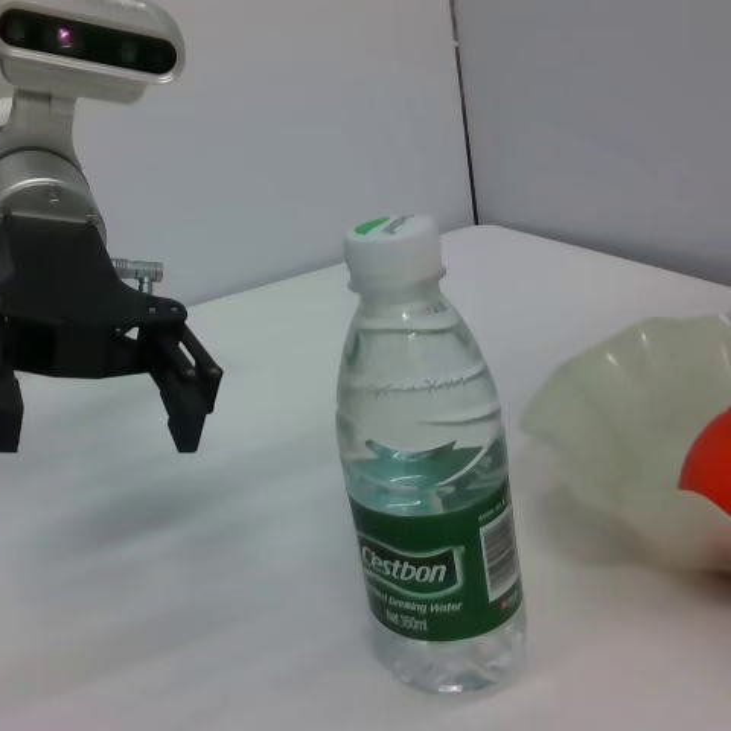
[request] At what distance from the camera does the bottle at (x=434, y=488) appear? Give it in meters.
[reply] 0.317 m
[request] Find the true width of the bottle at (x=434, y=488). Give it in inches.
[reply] 2.3 in
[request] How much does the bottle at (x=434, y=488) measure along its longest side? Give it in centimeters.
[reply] 18.1 cm
